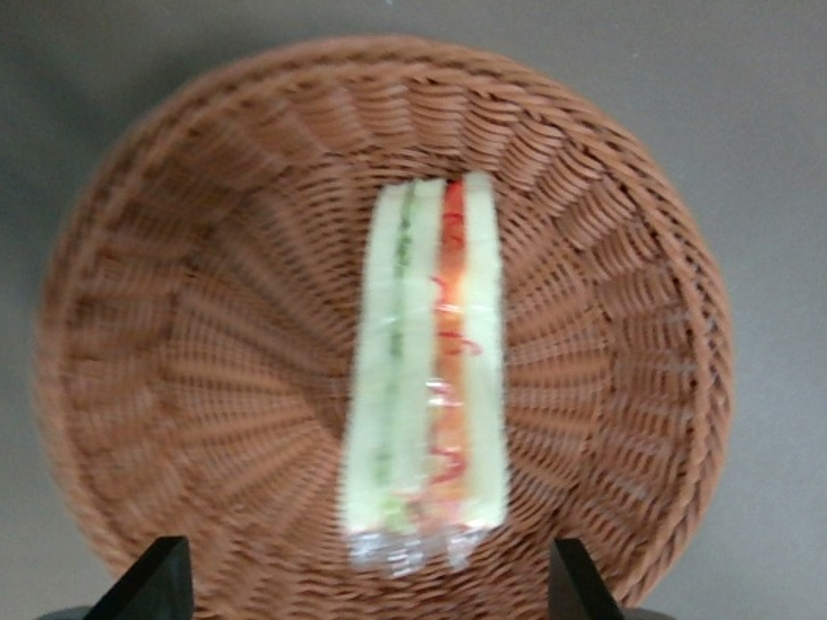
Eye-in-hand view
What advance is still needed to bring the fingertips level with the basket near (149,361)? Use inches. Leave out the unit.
5.3
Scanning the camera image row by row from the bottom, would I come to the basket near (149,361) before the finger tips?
no
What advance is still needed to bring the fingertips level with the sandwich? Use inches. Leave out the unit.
1.7
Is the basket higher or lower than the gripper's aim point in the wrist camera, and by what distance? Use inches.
1.0 up
